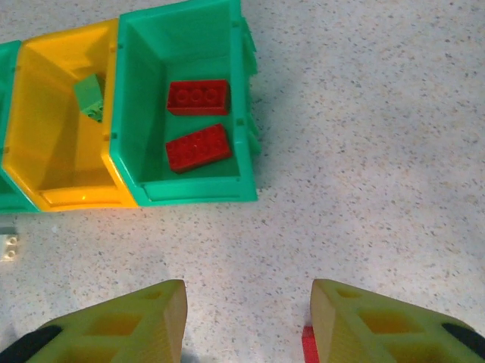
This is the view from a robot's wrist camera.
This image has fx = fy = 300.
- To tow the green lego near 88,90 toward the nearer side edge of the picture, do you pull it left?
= yes
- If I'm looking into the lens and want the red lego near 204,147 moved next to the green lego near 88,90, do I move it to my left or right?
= right
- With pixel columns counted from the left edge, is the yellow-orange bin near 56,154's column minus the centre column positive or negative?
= negative
